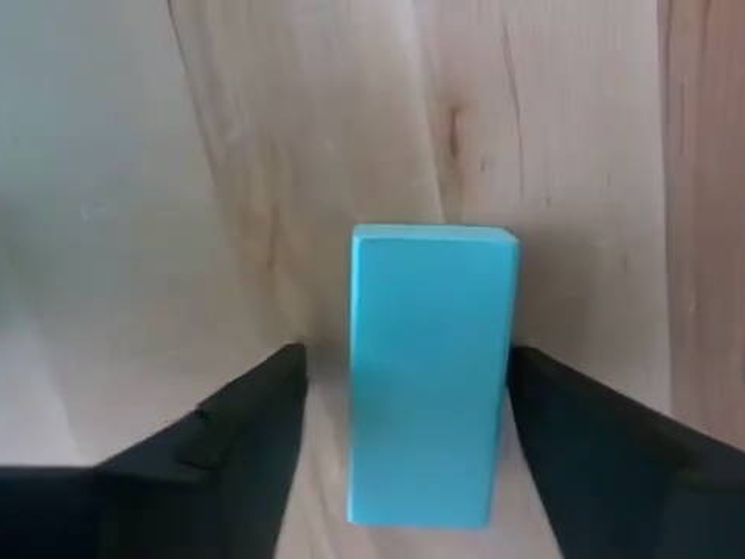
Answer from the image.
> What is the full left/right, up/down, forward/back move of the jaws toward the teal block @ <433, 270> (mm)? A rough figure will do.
1 right, 29 up and 17 back
